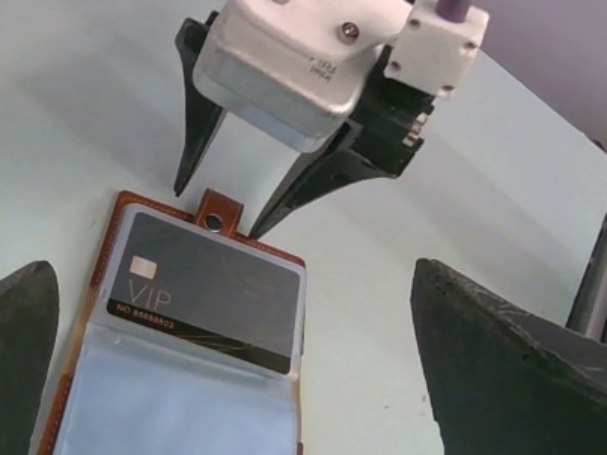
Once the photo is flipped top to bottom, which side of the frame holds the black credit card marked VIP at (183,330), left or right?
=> Left.
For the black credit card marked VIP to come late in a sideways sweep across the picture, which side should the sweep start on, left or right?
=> Right.
